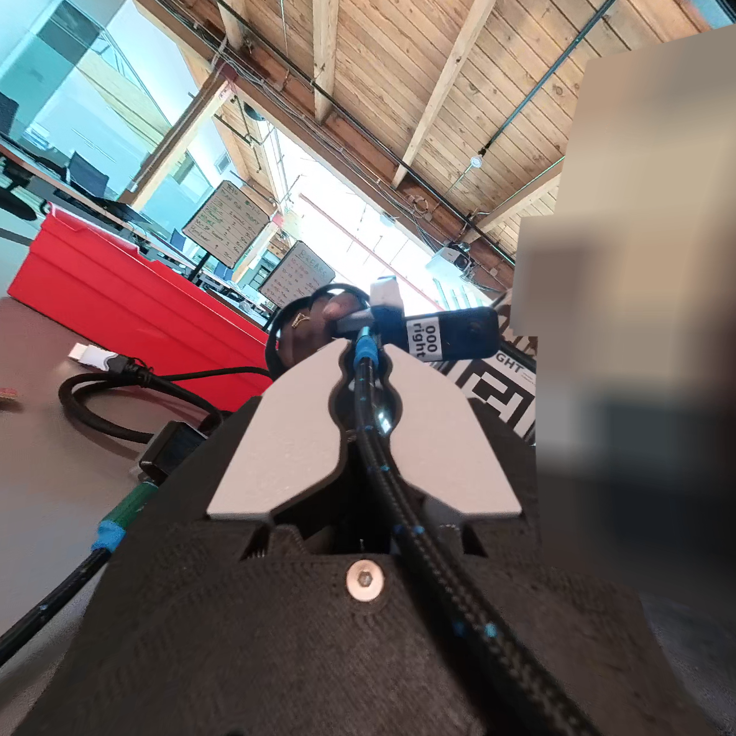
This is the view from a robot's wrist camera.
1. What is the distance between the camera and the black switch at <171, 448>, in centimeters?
Approx. 16.8cm
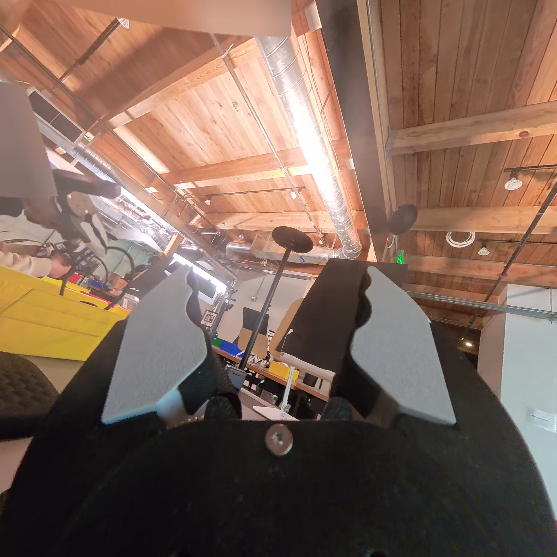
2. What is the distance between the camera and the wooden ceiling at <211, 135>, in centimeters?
Approx. 349.4cm
